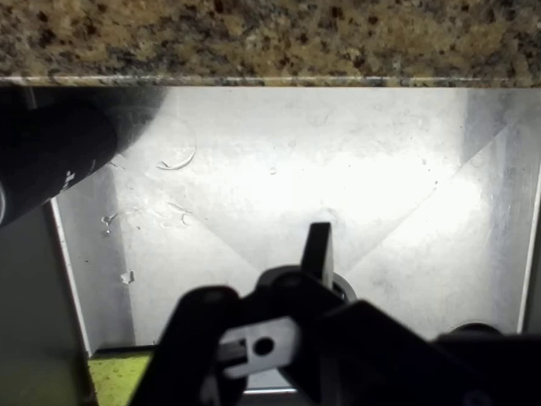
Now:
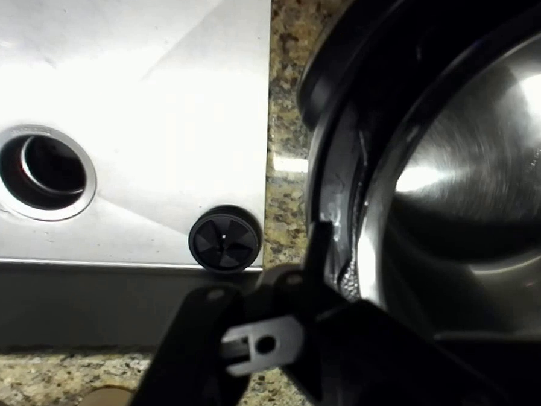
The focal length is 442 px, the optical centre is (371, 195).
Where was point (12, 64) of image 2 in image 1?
[297, 216]
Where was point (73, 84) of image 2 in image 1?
[348, 228]
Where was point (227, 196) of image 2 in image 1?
[478, 316]
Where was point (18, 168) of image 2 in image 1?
hidden
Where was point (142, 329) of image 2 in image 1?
out of view
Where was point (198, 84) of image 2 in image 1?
[462, 216]
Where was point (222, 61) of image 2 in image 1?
[487, 194]
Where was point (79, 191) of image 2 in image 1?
hidden
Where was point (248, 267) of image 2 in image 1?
hidden
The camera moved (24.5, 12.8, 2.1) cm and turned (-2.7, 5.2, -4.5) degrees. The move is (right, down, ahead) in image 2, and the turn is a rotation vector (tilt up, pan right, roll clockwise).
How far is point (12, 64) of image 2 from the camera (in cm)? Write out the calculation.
Same point in image 1: (297, 216)
Lens distortion: small
Corrected for the turn = (297, 216) rotated by (2.7, -5.2, 4.5) degrees = (254, 188)
Disparity in x = 254 - 12 = 242 px
Pixels from centre = 254 - 371 = -117 px
Depth = (focal length * move right - pixels from centre * move ahead) / disparity = (442 * 24.5 - (-117) * 2.1) / 242 = (10829 - (-245.7)) / 242 = 11074.7 / 242 = 45.8 cm
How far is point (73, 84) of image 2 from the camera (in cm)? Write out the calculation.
Same point in image 1: (348, 228)
Lens distortion: small
Corrected for the turn = (348, 228) rotated by (2.7, -5.2, 4.5) degrees = (306, 204)
Disparity in x = 306 - 73 = 233 px
Pixels from centre = 306 - 371 = -65 px
Depth = (focal length * move right - pixels from centre * move ahead) / disparity = (442 * 24.5 - (-65) * 2.1) / 233 = (10829 - (-136.5)) / 233 = 10965.5 / 233 = 47.1 cm
